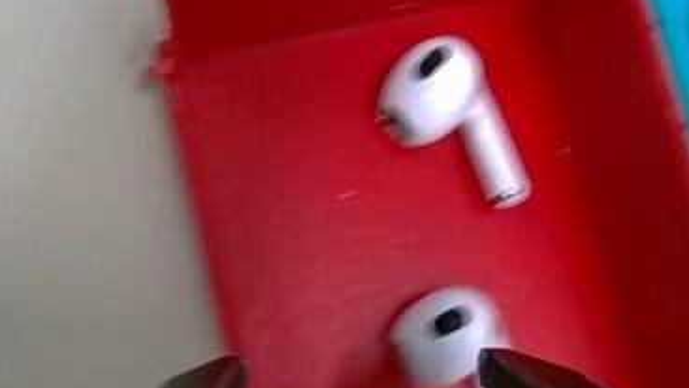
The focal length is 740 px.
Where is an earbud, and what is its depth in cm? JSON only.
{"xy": [435, 95], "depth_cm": 14.3}
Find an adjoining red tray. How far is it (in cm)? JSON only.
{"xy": [332, 226], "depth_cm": 14.7}
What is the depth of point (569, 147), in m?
0.155
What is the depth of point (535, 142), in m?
0.156
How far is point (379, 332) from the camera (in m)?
0.145
